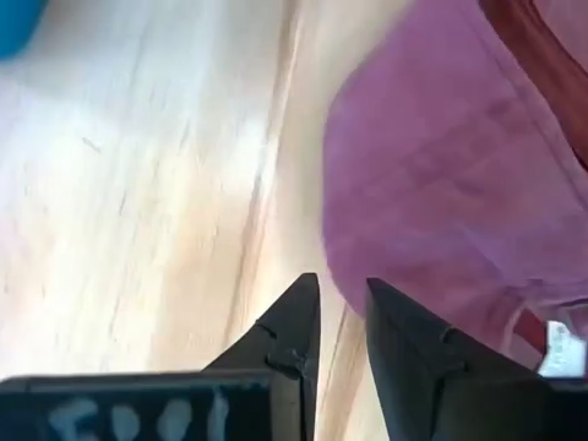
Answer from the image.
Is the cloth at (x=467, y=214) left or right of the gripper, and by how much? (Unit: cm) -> Right by 6.6 centimeters
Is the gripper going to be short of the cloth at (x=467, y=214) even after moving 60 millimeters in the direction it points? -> Yes
